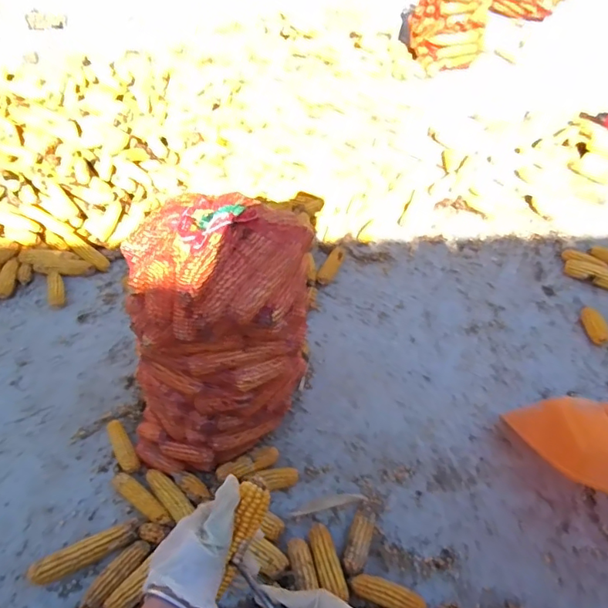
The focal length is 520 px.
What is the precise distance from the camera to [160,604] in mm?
389

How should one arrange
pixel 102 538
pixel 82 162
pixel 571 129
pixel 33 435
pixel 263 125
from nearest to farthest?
pixel 102 538
pixel 33 435
pixel 82 162
pixel 263 125
pixel 571 129

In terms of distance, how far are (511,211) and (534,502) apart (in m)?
1.15

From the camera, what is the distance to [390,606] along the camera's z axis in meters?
0.87

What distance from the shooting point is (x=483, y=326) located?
1475 mm

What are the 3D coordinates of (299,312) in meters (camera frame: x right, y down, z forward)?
(-0.013, 0.022, 0.927)

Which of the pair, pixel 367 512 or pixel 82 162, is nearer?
pixel 367 512

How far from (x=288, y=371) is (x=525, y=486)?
0.57 meters

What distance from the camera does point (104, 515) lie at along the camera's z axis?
39.33 inches

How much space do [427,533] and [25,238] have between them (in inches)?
59.72

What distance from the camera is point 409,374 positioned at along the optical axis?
1335 mm

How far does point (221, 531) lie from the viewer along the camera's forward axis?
433mm

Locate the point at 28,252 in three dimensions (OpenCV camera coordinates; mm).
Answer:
(-880, -155, 1608)

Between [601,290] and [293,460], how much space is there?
1143 millimetres

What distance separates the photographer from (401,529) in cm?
100.9

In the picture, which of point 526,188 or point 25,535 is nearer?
point 25,535

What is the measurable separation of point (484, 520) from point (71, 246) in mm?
1450

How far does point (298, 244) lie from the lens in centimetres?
90.9

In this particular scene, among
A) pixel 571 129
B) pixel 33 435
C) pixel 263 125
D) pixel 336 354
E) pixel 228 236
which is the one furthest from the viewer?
pixel 571 129

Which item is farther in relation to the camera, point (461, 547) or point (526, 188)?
point (526, 188)

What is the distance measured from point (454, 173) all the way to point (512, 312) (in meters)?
0.77

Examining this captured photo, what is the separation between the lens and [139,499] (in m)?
1.01

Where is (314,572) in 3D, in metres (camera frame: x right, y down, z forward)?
(0.016, 0.486, 0.882)
